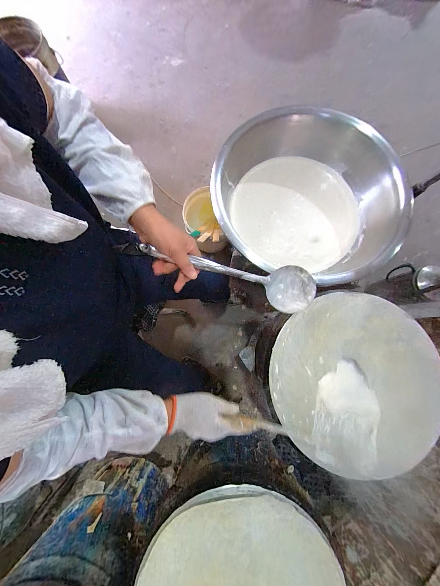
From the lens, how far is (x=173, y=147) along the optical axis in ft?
4.675

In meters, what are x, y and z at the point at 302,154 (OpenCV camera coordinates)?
(0.352, -0.591, 0.884)

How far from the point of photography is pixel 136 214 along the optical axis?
1.067 ft

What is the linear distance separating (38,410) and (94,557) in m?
0.598

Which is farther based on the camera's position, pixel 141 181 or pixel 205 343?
pixel 205 343

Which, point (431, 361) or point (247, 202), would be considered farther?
point (247, 202)

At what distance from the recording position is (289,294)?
0.443 metres

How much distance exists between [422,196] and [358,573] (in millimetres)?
2014

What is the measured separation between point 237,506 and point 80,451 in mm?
312

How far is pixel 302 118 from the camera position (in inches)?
29.82

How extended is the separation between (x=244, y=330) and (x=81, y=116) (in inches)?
39.80

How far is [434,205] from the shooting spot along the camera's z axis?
1452 mm

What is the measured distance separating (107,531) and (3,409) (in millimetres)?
673

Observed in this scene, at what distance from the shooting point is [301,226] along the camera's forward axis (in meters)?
0.789

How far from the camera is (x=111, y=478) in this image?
726 millimetres

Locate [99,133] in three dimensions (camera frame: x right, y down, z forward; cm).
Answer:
(-18.8, -24.9, 32.4)

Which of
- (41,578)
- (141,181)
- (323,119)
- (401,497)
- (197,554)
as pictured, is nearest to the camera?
(141,181)

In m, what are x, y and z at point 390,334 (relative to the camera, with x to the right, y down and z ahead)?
(0.392, 0.094, 0.477)

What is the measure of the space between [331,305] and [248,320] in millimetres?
672

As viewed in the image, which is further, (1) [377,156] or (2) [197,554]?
(1) [377,156]

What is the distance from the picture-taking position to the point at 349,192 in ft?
2.702

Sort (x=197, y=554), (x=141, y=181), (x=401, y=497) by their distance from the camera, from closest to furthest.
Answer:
(x=141, y=181) → (x=197, y=554) → (x=401, y=497)

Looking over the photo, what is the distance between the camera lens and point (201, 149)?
56.92 inches
